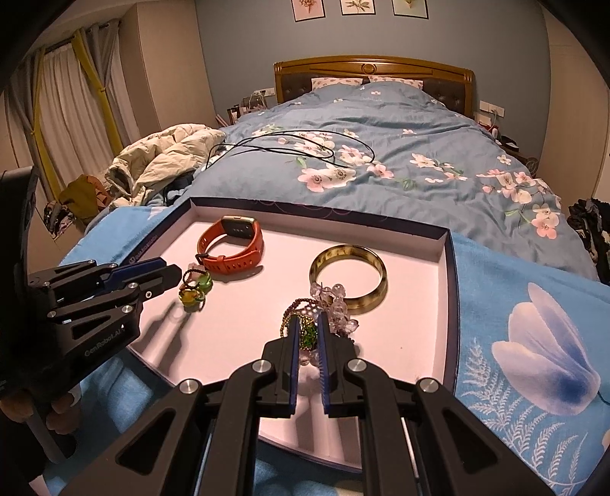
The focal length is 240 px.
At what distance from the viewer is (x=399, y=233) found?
19.6 cm

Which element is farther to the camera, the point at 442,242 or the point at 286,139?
the point at 286,139

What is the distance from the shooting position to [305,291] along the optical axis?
0.185 metres

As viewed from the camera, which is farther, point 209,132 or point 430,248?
point 209,132

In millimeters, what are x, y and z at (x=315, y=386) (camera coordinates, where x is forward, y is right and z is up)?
(132, 6, -76)

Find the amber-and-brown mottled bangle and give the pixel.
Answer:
[349,279]

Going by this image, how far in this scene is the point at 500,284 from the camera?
0.158m

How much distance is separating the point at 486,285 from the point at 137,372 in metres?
0.308

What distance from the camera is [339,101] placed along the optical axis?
1119 millimetres

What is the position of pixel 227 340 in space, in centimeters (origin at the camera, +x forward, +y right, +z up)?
(16.1, -5.8, -5.6)

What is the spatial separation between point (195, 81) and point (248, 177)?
2609 millimetres

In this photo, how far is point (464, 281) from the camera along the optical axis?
0.551 feet

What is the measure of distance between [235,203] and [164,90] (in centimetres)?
254.5

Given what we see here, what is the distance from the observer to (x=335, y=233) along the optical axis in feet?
0.721

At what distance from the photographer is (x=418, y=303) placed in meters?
0.164

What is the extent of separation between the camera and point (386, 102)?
3.665ft

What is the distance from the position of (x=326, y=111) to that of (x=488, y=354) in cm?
104.6

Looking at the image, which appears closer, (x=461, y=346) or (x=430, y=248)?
(x=461, y=346)
